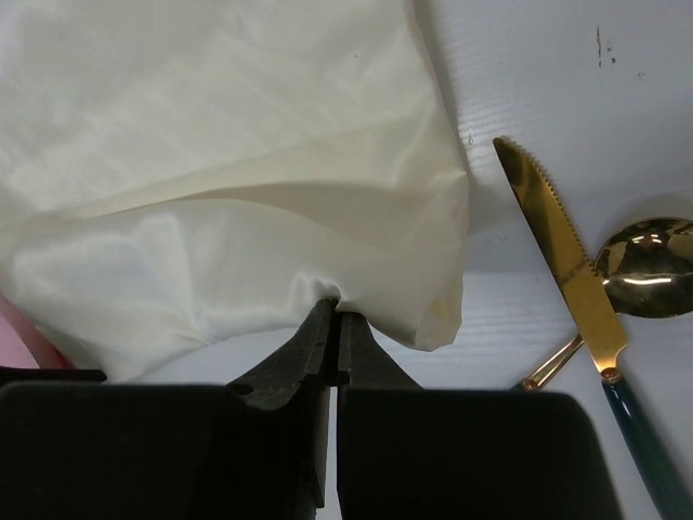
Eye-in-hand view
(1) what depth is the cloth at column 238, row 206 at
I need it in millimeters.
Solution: 254 mm
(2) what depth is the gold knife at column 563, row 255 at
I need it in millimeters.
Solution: 180 mm
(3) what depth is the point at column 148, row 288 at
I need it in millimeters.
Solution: 319 mm
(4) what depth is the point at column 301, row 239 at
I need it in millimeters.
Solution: 234 mm
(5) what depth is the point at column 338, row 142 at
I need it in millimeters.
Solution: 214 mm
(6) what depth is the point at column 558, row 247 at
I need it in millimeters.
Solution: 181 mm
